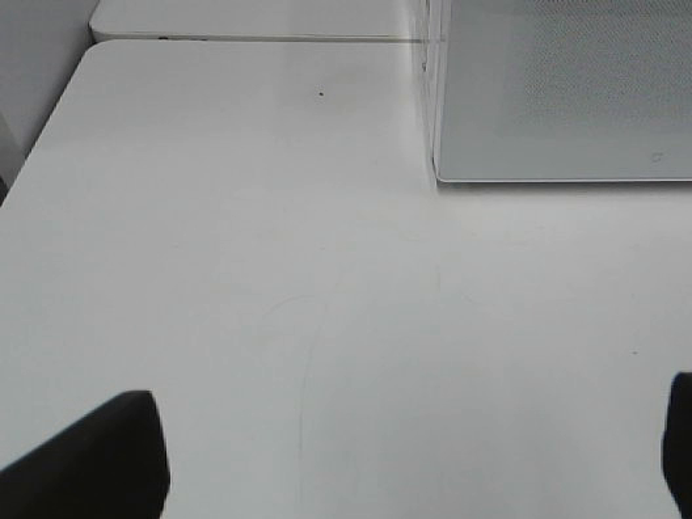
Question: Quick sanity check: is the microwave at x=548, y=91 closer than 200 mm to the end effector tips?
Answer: Nope.

